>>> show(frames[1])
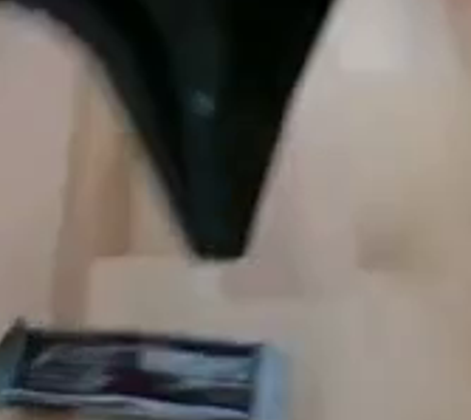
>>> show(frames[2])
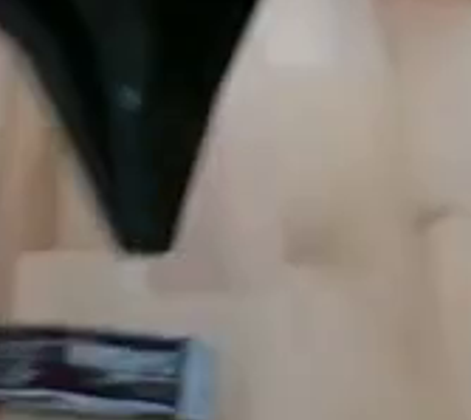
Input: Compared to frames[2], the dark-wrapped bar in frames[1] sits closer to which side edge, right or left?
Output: right
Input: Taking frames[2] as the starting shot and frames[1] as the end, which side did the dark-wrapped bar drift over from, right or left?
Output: left
